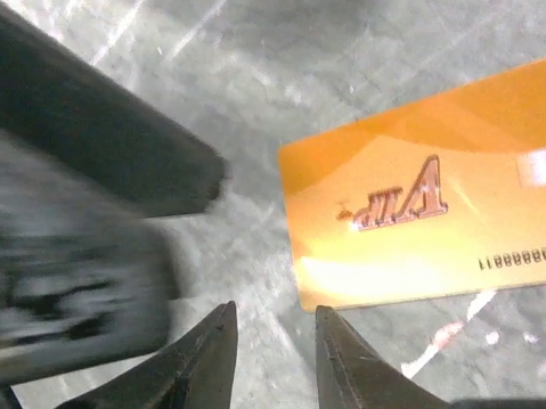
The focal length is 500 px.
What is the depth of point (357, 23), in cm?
14.6
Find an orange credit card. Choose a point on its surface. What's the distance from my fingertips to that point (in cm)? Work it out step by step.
Where the fingertips would meet: pixel (274, 316), depth ≈ 14.9 cm
Orange credit card: pixel (440, 193), depth ≈ 13.4 cm
Ahead = object depth - fingertip depth = 13.4 - 14.9 = -1.5 cm
Right of the fingertips ≈ 4.6 cm
Down from the fingertips ≈ -3.5 cm
Straight-line distance = √(ahead² + right² + down²) = √((-1.5)² + 4.6² + (-3.5)²) = 6.0 cm
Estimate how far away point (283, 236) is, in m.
0.16
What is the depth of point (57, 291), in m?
0.05
